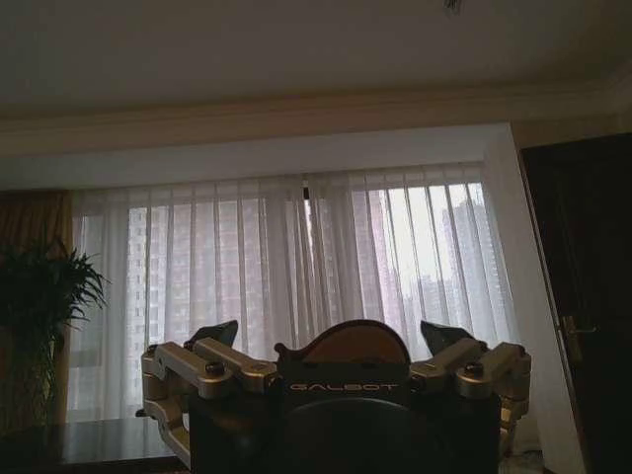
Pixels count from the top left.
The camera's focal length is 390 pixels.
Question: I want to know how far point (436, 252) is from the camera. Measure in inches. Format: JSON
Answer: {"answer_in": 125.5}

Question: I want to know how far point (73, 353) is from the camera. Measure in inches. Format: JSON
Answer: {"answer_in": 116.9}

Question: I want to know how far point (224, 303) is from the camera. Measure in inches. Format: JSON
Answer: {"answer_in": 120.1}

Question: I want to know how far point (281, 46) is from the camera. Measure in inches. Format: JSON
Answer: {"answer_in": 76.7}

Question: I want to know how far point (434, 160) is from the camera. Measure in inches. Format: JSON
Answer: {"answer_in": 120.2}

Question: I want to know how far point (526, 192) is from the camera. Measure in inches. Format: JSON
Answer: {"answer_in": 91.0}

